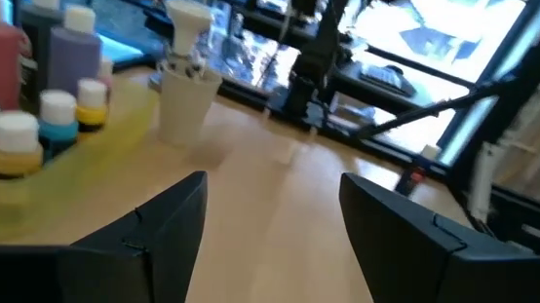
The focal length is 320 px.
the yellow tray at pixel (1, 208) side relative to gripper (left/right) - left
the yellow tray vertical offset from gripper line, tool frame - down by 81 millimetres
